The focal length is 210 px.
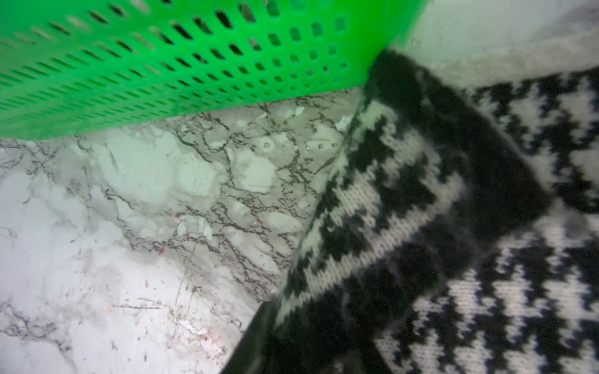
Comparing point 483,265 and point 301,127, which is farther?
point 301,127

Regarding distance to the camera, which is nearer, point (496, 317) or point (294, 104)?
point (496, 317)

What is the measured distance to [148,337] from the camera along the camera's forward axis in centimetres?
12.8

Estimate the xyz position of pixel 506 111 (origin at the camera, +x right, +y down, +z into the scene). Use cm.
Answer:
(9.8, -3.6, 10.0)

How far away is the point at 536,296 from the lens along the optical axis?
89 millimetres

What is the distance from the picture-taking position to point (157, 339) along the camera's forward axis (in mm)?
127

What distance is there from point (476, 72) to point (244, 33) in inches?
4.35

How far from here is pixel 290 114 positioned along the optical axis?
0.129 m

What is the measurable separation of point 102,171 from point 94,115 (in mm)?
45

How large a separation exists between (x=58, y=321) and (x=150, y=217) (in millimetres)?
96

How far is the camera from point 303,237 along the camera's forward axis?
104mm

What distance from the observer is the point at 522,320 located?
0.088m

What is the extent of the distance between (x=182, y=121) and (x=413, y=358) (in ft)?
0.611

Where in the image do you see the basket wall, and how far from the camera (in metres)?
(161,65), 0.085 metres

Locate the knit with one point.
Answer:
(389, 194)

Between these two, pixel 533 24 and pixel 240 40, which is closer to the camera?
pixel 240 40

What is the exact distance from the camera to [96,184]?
0.157 metres

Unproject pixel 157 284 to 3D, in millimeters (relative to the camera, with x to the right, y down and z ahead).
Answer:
(-92, 56, 133)

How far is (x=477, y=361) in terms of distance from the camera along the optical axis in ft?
0.295
